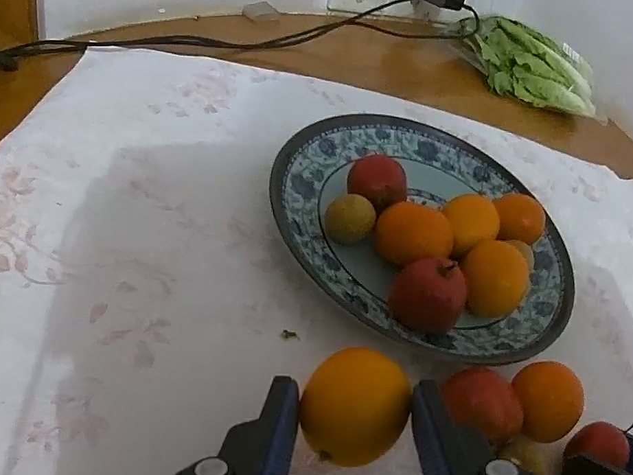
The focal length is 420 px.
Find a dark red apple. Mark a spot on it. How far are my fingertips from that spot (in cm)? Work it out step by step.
Where the fingertips would meet: at (350, 391), depth ≈ 13.1 cm
Dark red apple: at (428, 297), depth ≈ 16.3 cm
Forward = object depth - fingertip depth = 16.3 - 13.1 = 3.2 cm
Right of the fingertips ≈ 3.0 cm
Down from the fingertips ≈ -2.9 cm
Distance = √(forward² + right² + down²) = √(3.2² + 3.0² + (-2.9)²) = 5.3 cm
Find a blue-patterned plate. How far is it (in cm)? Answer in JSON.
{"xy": [443, 167], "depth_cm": 26.4}
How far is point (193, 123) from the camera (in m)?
0.23
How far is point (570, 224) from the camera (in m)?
0.29
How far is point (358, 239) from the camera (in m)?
0.19
